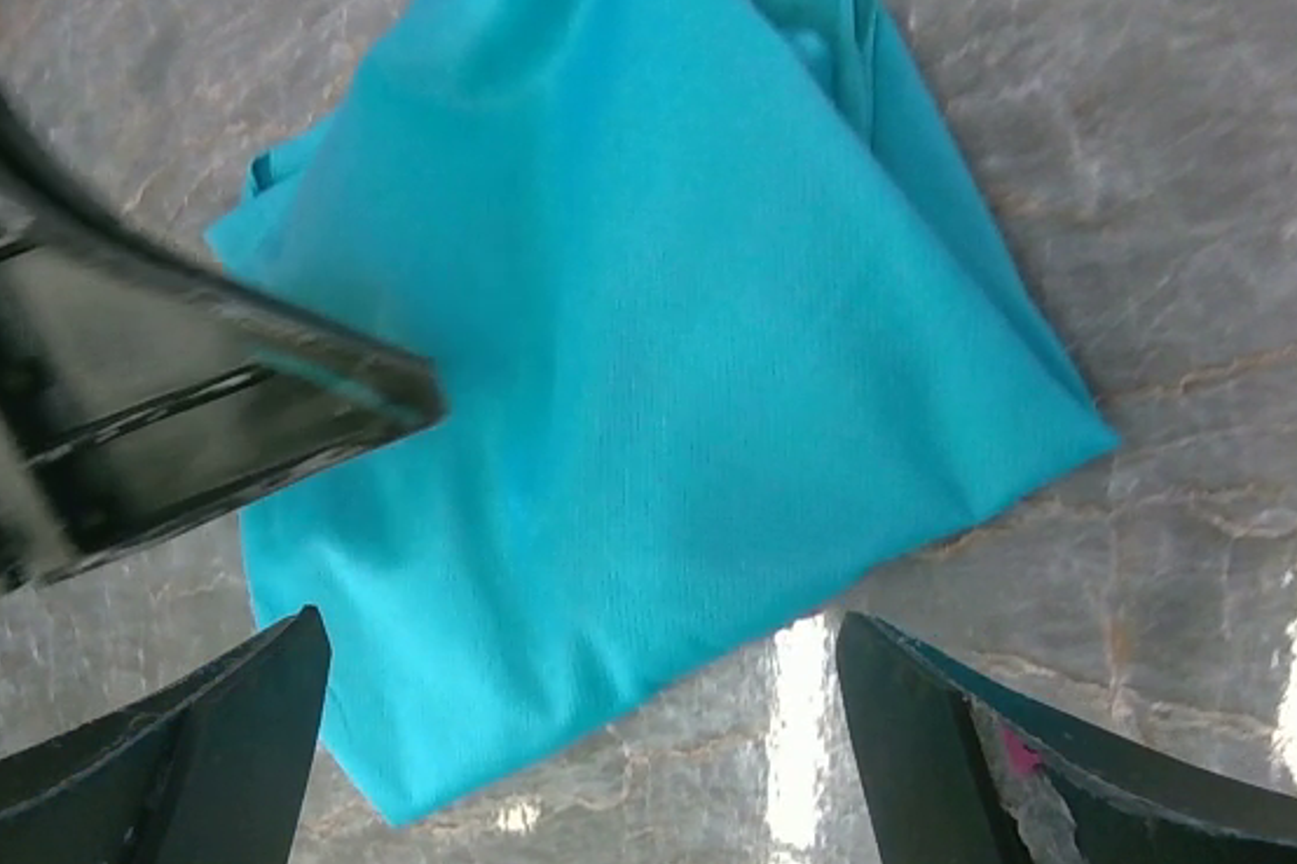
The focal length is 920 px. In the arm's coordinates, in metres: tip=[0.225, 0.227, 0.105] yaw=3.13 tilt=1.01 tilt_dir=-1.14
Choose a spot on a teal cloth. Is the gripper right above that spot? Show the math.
Teal cloth: pixel (652, 188)
Spot straight below the gripper: (748, 602)
Offset right in the image ~ -0.015 m
Offset up in the image ~ 0.091 m
Image right, in the arm's axes = (cos(yaw), sin(yaw)) = (cos(3.13), sin(3.13)) = (-1.000, 0.012)
Image up, in the arm's axes = (-sin(yaw), cos(yaw)) = (-0.012, -1.000)
Move = offset right * image right + offset up * image up = -0.015 * (-1.000, 0.012) + 0.091 * (-0.012, -1.000) = (0.014, -0.091) m
New position = tip + move = (0.225, 0.227) + (0.014, -0.091) = (0.239, 0.136) m
Length of the move = sqrt(0.014**2 + (-0.091)**2) = 0.092 m
Lined up (within 0.02 m)? 0.092 >= 0.02, so no
